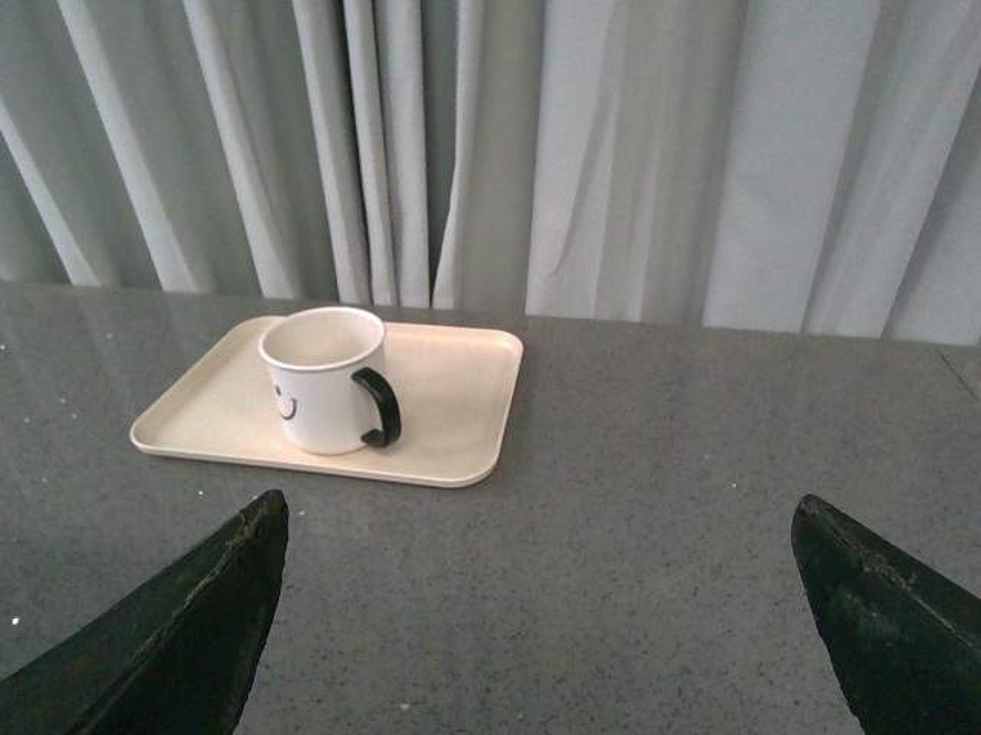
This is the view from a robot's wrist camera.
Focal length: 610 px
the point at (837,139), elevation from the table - 202 millimeters
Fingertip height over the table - 241 millimeters
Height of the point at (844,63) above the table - 261 millimeters
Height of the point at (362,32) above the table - 282 millimeters
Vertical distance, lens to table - 314 millimeters
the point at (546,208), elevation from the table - 127 millimeters
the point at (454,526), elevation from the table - 0 millimeters
